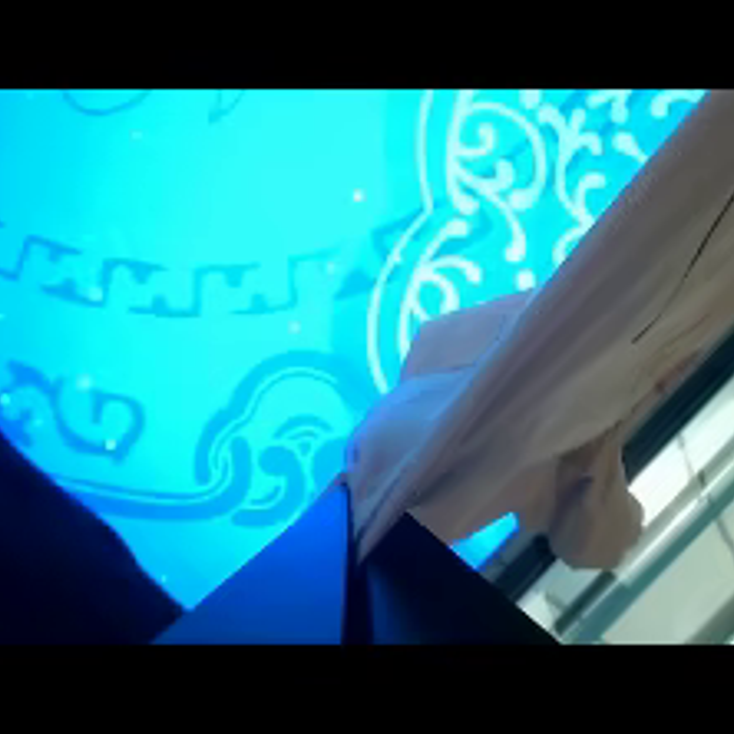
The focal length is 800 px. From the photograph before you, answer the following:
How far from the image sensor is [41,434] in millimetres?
567

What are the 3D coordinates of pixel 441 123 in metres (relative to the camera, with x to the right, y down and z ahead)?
(0.047, -0.154, 0.507)

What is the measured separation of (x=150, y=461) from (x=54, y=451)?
0.074 m

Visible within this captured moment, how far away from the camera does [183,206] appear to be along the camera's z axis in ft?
1.761

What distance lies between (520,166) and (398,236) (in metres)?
0.087

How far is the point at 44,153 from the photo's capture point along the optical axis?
21.60 inches

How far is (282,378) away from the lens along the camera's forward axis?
0.535 metres

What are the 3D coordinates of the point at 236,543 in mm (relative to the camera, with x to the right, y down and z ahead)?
(-91, 124, 550)

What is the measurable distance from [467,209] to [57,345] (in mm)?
301

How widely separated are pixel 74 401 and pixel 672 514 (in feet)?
1.345

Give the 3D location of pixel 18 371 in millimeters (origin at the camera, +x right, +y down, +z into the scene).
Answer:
(-252, 4, 566)

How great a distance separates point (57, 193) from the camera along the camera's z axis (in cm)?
55.0

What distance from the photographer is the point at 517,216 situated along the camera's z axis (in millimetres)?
504

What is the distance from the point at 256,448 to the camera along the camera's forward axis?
54.2cm

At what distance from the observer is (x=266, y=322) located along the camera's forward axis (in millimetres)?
534

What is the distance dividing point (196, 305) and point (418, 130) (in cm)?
18.7

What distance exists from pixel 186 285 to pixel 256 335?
0.195 feet

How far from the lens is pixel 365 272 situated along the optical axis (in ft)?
1.710
